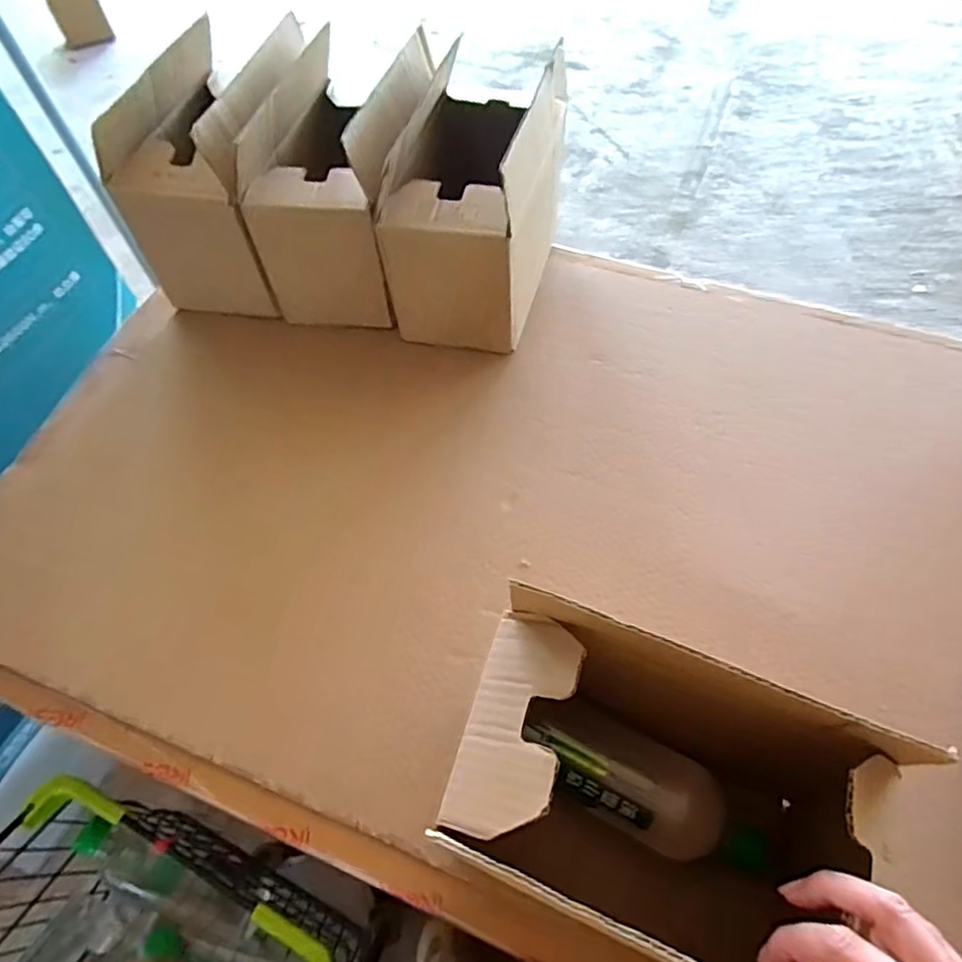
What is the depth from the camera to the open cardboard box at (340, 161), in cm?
68.6
